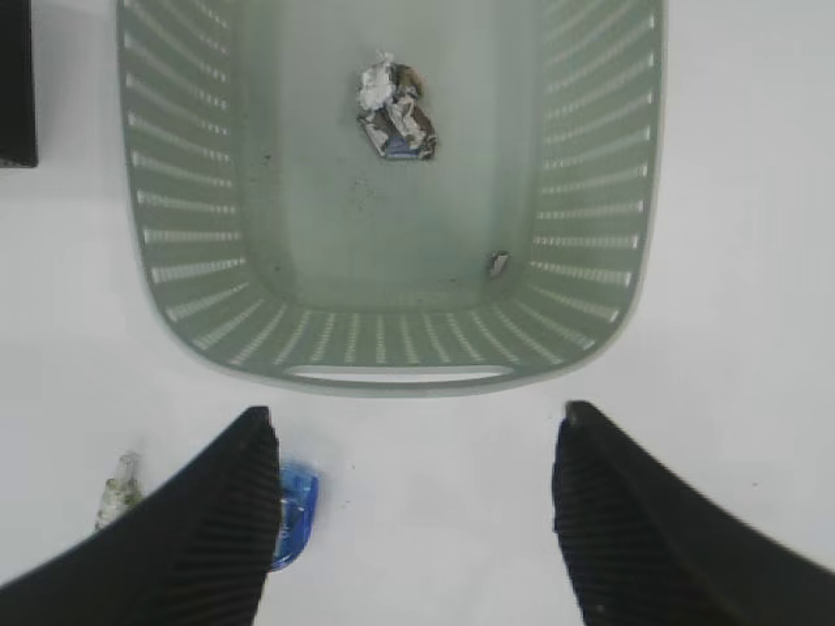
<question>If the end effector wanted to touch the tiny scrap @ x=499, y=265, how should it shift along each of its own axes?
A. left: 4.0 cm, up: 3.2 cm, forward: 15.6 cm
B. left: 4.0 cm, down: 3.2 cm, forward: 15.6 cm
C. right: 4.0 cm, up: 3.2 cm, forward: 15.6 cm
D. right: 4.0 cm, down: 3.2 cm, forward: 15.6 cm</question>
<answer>D</answer>
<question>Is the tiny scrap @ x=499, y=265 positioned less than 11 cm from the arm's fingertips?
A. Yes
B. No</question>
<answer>B</answer>
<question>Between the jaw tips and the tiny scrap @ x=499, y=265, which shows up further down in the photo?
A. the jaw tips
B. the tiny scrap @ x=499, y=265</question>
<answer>A</answer>
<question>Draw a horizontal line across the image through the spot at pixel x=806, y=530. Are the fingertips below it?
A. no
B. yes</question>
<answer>A</answer>
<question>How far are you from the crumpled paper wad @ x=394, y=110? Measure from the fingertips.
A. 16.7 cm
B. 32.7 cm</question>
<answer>A</answer>
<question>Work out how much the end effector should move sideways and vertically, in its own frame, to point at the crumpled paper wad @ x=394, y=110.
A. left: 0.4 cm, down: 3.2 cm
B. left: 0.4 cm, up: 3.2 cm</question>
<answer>B</answer>
